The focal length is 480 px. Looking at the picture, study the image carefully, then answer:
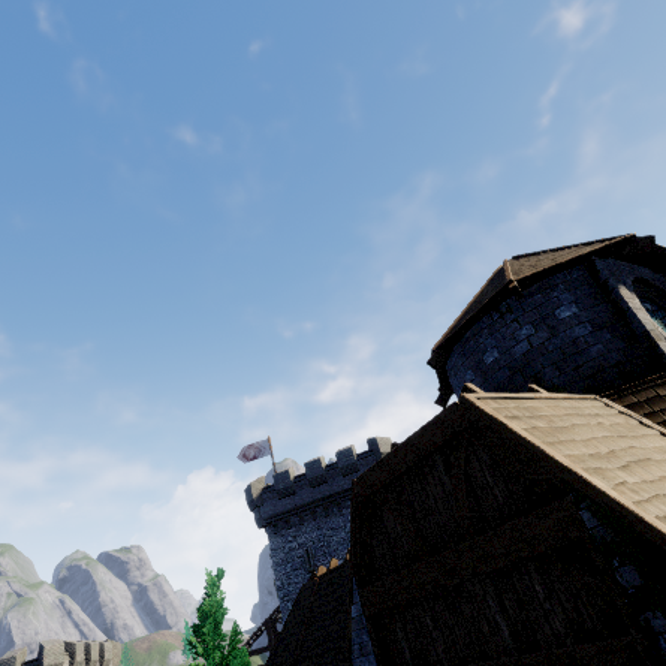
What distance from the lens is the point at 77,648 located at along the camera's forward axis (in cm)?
3611

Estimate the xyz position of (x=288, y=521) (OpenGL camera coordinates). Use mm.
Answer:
(-3287, -13786, -34800)

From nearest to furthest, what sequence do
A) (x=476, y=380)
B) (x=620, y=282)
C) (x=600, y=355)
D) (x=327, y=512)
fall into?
(x=600, y=355) → (x=620, y=282) → (x=476, y=380) → (x=327, y=512)

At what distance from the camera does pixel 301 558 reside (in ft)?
110

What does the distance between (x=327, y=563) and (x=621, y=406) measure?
29653 millimetres

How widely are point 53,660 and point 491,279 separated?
132ft

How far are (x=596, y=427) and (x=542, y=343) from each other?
2977mm

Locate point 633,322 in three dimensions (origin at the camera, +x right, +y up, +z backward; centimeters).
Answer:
(542, 18, -868)

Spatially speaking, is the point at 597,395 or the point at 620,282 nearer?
the point at 597,395

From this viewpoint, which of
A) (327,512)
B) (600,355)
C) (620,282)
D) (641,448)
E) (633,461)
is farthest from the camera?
(327,512)

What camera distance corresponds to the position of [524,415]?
628 cm

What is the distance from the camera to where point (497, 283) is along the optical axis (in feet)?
36.0

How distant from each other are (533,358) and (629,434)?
2892mm

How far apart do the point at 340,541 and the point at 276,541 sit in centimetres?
485

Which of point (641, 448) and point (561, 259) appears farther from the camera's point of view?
point (561, 259)

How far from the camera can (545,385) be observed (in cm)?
904

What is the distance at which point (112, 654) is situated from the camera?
139ft

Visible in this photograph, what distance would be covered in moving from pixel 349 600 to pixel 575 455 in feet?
15.8

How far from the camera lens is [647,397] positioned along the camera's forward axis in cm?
763

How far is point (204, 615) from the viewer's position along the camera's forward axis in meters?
14.8

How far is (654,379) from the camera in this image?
7812mm

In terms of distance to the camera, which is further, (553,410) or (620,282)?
(620,282)

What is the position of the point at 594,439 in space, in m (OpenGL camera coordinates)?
(3.33, -1.36, -6.11)
